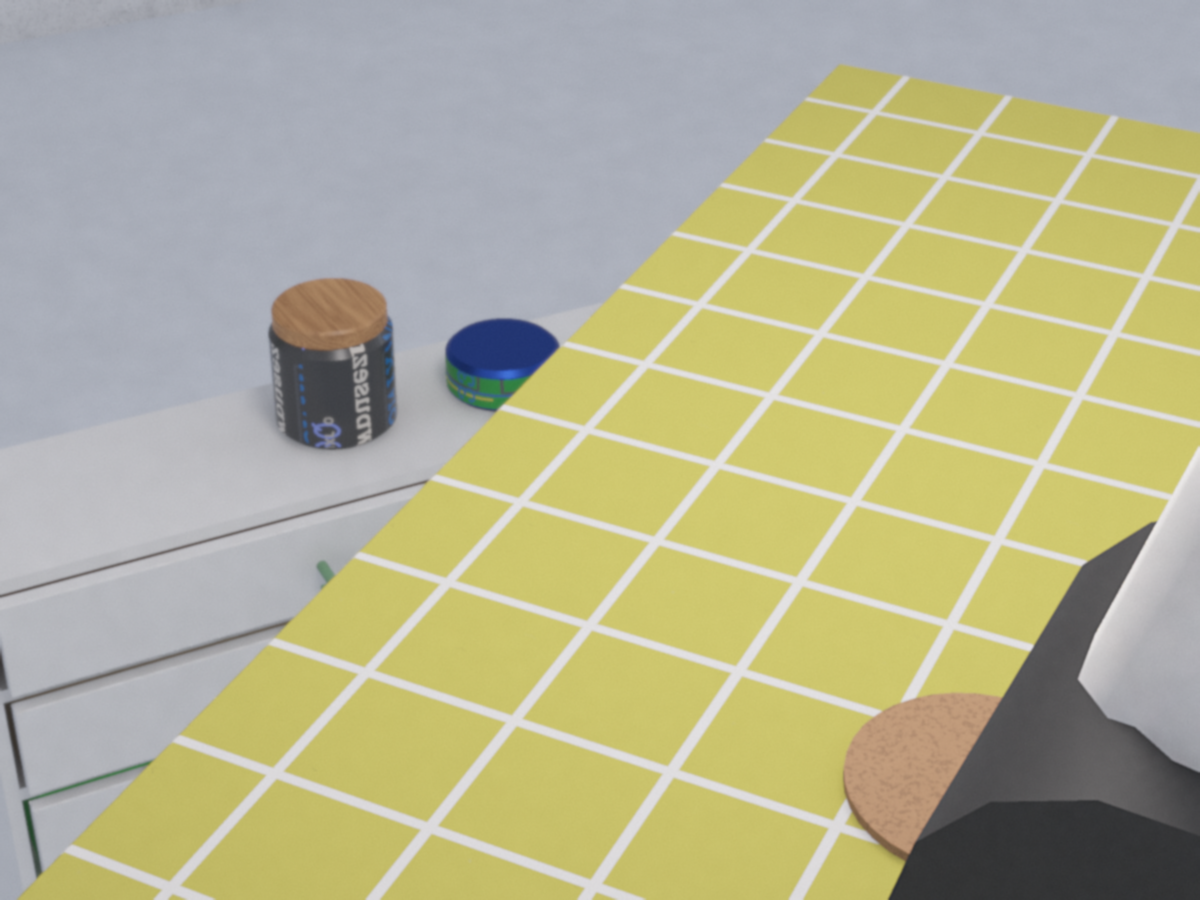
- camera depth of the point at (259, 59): 3.2 metres
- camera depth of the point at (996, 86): 3.2 metres
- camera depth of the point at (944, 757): 0.7 metres
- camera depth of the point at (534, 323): 1.6 metres
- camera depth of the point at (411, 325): 2.6 metres
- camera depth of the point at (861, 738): 0.7 metres
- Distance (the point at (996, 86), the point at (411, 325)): 1.1 metres
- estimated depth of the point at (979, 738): 0.5 metres
